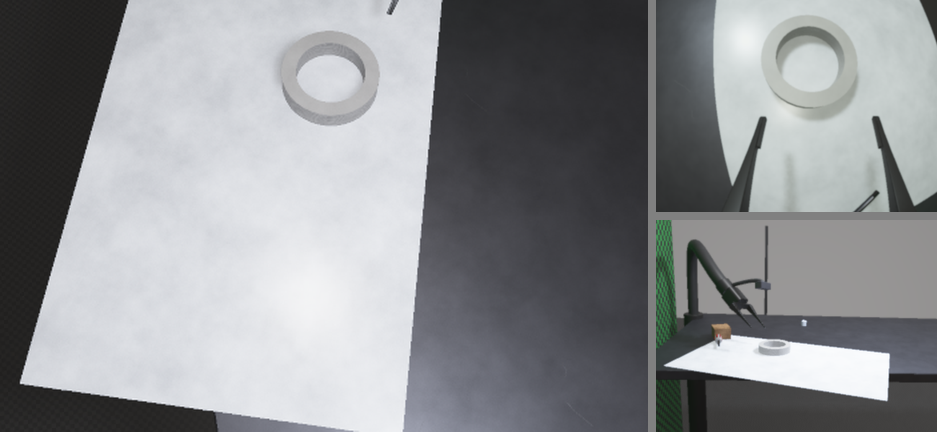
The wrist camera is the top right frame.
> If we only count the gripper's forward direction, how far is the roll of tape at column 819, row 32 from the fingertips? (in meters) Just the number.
0.115
